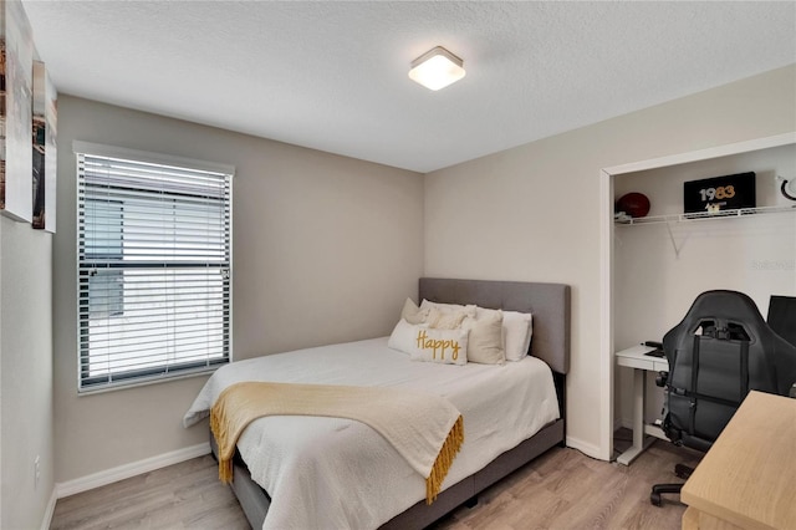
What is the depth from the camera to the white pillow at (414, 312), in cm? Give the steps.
Edges: (402, 308), (426, 316)
True span across the line of sight ≈ 24.7 cm
Span in the image = √((426 - 402)² + (316 - 308)²) = 25 px
Focal length ≈ 360 px
Distance from the camera = focal length · true span / span in the image = 360 · 24.7 / 25 = 355.7 cm
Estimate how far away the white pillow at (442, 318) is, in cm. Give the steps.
Edges: (425, 316), (467, 317)
True span across the line of sight ≈ 34.5 cm
Span in the image = √((467 - 425)² + (317 - 316)²) = 42 px
Distance from the camera = focal length · true span / span in the image = 360 · 34.5 / 42 = 295.7 cm
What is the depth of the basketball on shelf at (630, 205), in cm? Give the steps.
Edges: (614, 205), (650, 205)
True span across the line of sight ≈ 30.0 cm
Span in the image = 650 - 614 = 36 px
Distance from the camera = focal length · true span / span in the image = 360 · 30.0 / 36 = 300.0 cm
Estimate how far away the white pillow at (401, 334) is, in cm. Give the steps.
Edges: (404, 319), (393, 349)
True span across the line of sight ≈ 28.1 cm
Span in the image = √((404 - 393)² + (349 - 319)²) = 32 px
Distance from the camera = focal length · true span / span in the image = 360 · 28.1 / 32 = 316.1 cm
